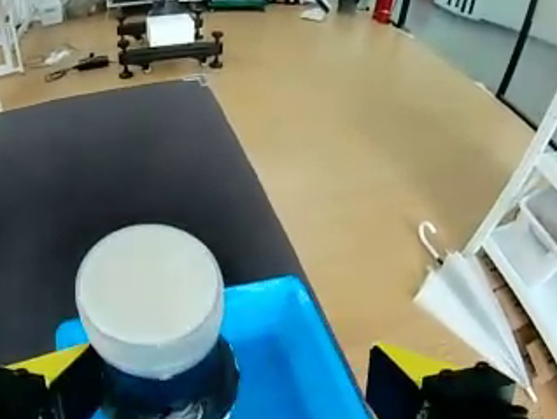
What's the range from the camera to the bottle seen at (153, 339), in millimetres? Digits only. 77
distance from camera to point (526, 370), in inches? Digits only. 40.7
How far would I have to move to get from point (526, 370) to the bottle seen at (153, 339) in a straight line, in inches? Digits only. 57.1
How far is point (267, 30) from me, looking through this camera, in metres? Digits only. 2.964
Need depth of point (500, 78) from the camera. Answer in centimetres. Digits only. 279.3
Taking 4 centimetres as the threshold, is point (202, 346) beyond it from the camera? yes
